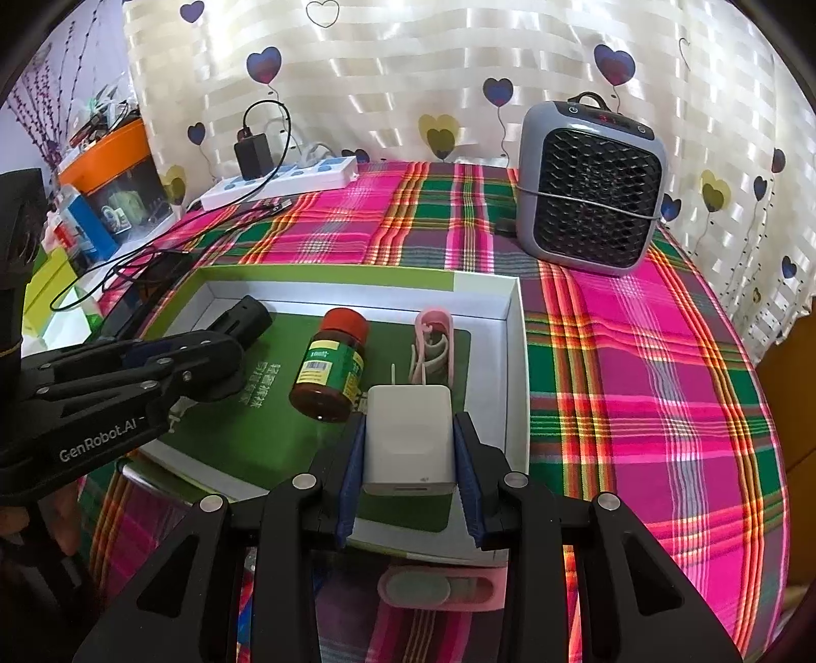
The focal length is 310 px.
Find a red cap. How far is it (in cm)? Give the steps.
Position in the image: (347, 321)
Edge pixels: (324, 316), (368, 330)
Size in the image = √((368 - 324)² + (330 - 316)²) = 46 px
True size ≈ 2.5 cm
Distance from the camera = focal length × true size / size in the image = 310 × 2.5 / 46 = 16.8 cm
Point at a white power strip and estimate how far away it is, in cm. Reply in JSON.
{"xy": [330, 173], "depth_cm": 35.4}
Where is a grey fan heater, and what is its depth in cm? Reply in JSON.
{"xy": [590, 187], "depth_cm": 17.0}
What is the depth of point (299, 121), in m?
0.383
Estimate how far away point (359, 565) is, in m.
0.109
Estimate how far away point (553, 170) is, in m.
0.173
